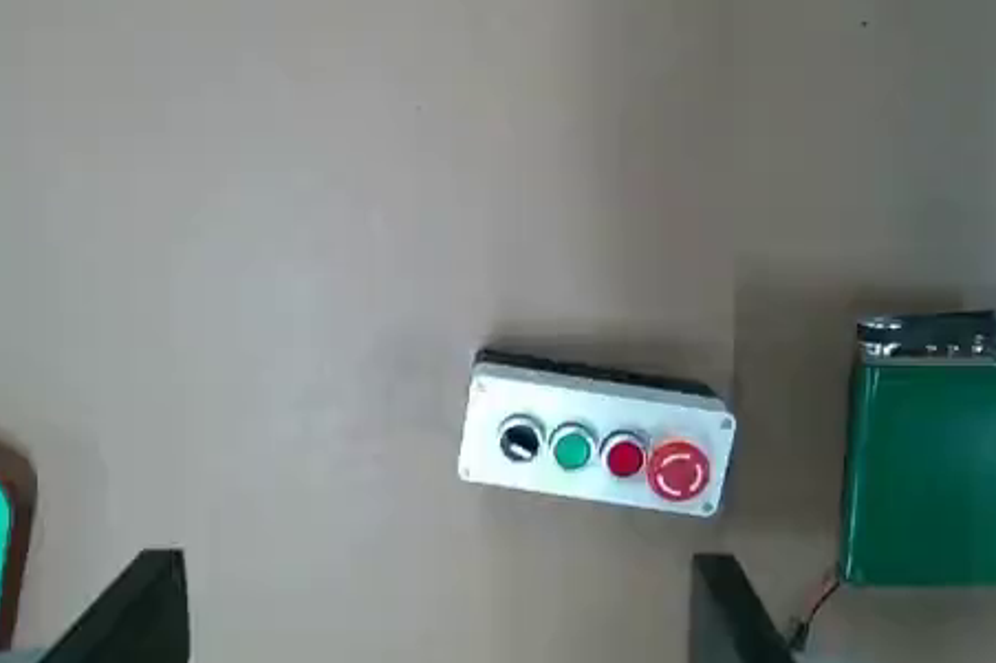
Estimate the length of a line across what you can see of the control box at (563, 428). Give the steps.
Real size ≈ 17.0 cm
Edge pixels: (465, 414), (728, 454)
Apparent size = √((728 - 465)² + (454 - 414)²) = 266 px
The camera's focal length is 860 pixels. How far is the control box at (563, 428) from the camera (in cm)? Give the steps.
Depth = focal length · real size / apparent size = 860 · 17.0 / 266 = 55.0 cm
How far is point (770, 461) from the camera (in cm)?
61.6
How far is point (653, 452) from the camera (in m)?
0.54
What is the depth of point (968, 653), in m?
0.64
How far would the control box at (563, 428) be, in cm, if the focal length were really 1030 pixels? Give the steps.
Depth = focal length · real size / apparent size = 1030 · 17.0 / 266 = 65.8 cm
